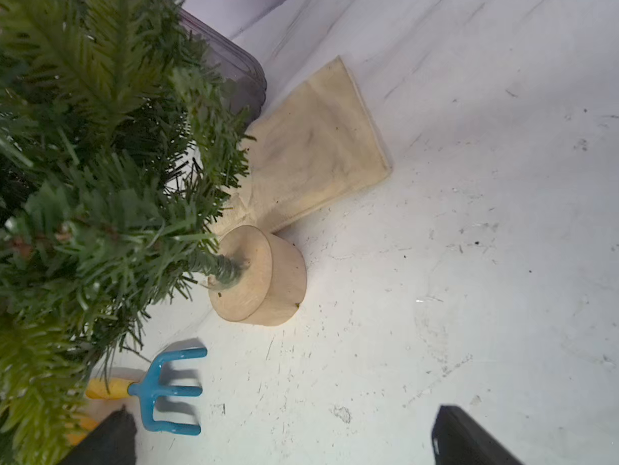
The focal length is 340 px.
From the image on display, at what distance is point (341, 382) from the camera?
0.265 meters

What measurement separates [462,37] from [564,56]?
2.90 inches

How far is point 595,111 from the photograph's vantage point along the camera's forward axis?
21.9cm

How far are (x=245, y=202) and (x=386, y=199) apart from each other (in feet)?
0.511

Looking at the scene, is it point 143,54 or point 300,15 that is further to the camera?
point 300,15

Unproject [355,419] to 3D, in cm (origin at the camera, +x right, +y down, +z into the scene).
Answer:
(3.2, 12.7, 25.1)

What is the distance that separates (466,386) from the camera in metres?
0.219

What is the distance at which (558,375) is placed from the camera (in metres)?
0.197

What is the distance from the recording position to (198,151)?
12.7 cm

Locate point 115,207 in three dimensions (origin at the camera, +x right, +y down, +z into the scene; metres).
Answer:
(-0.059, -0.007, 0.097)

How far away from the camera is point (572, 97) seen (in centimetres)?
22.8

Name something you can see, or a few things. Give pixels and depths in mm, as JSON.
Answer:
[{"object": "beige glove", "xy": [316, 146], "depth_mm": 330}]

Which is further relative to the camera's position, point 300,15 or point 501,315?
point 300,15

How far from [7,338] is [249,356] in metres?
0.245

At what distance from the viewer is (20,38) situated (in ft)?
0.287

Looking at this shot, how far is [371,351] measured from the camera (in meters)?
0.258

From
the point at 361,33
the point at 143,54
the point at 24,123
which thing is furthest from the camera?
the point at 361,33

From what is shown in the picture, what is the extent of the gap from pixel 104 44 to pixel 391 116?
239mm
